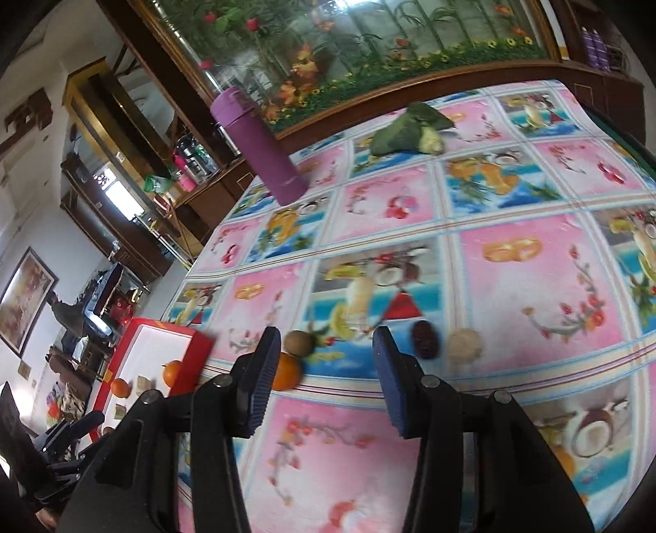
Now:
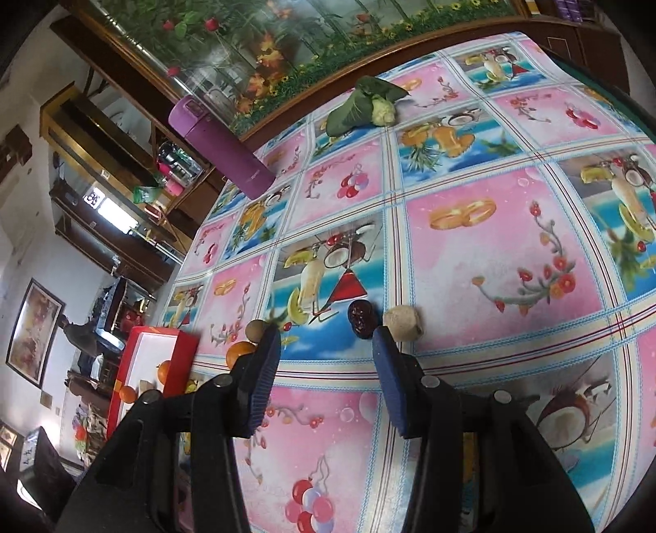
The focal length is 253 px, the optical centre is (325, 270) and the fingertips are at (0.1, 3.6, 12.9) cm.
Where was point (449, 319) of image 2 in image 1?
[504, 344]
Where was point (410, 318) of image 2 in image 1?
[472, 341]
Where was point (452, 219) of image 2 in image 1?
[504, 253]
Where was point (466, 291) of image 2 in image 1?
[518, 320]
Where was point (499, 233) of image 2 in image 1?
[545, 270]
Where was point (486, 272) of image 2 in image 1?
[535, 304]
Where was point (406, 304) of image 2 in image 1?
[464, 328]
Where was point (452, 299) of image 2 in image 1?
[506, 327]
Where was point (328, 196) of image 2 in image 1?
[374, 214]
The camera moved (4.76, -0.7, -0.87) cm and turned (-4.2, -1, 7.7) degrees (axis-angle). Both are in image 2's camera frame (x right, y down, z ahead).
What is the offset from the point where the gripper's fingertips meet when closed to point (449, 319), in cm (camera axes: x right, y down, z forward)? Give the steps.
Same point in image 1: (504, 344)
Lens distortion: too large to triangulate
Depth ≈ 13.6 cm
Right of the camera ≈ 7.4 cm
Down from the camera ≈ 2.9 cm
From the fingertips = (right, down, depth) − fingertips = (7.4, 2.9, 13.6) − (0.1, 3.6, 12.9) = (7.3, -0.7, 0.7) cm
Between the fingers? no
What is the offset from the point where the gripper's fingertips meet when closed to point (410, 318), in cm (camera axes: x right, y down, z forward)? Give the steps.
Same point in image 1: (472, 341)
Lens distortion: too large to triangulate
Depth ≈ 13.9 cm
Right of the camera ≈ 5.0 cm
Down from the camera ≈ 2.8 cm
From the fingertips = (right, down, depth) − fingertips = (5.0, 2.8, 13.9) − (0.1, 3.6, 12.9) = (4.9, -0.8, 1.0) cm
Between the fingers? maybe
